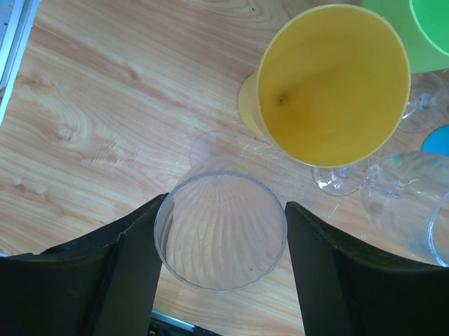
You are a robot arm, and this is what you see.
Projected onto the approach axis, the distance from the fingertips to the green cup seen at column 428, row 41 comes to 6.2 centimeters.
The green cup seen at column 428, row 41 is positioned to the gripper's right.
The distance separating the yellow cup seen at column 327, row 89 from the fingertips is 12.9 centimeters.
